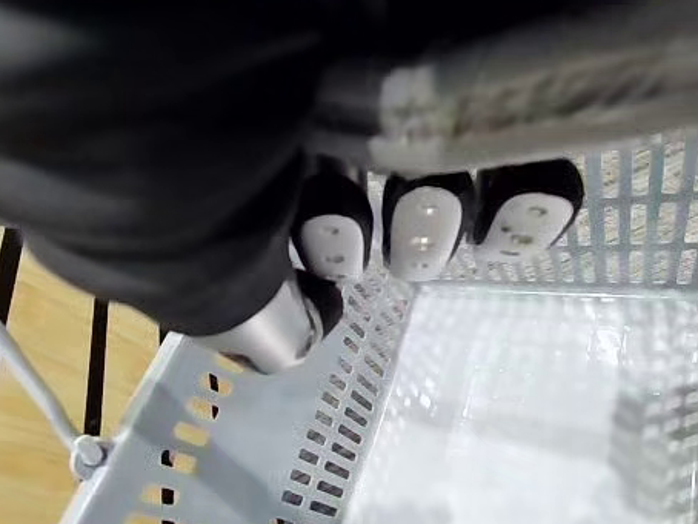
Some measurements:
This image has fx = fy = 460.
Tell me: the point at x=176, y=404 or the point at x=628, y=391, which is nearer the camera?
The point at x=176, y=404 is nearer the lens.
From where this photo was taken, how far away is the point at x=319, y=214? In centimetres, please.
The point at x=319, y=214 sits about 9.3 cm away.
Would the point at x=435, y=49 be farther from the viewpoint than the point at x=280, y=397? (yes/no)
no
